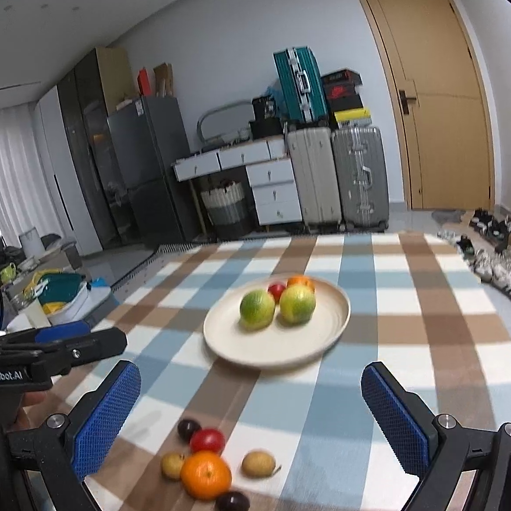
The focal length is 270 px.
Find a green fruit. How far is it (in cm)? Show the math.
Position in the image: (259, 303)
Edge pixels: (257, 289), (257, 329)
Span in the image = 329 − 289 = 40 px
Actual span ≈ 5.2 cm
Distance = focal length × actual span ÷ span in the image = 270 × 5.2 ÷ 40 = 35.1 cm
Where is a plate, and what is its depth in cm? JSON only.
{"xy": [281, 345], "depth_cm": 32.9}
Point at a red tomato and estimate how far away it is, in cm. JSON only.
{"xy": [205, 440], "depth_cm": 20.6}
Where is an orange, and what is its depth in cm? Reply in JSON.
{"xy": [205, 473], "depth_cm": 17.0}
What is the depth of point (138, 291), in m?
0.585
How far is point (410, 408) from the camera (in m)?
0.073
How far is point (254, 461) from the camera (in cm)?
18.3
